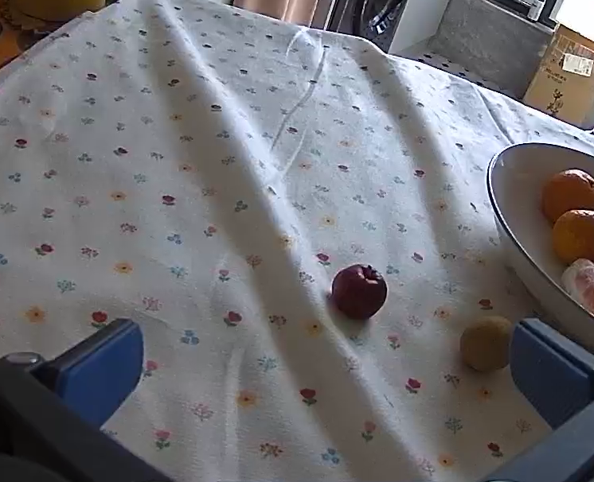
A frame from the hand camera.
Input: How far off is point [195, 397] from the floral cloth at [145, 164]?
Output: about 142 millimeters
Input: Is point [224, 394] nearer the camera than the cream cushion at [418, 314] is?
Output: not in frame
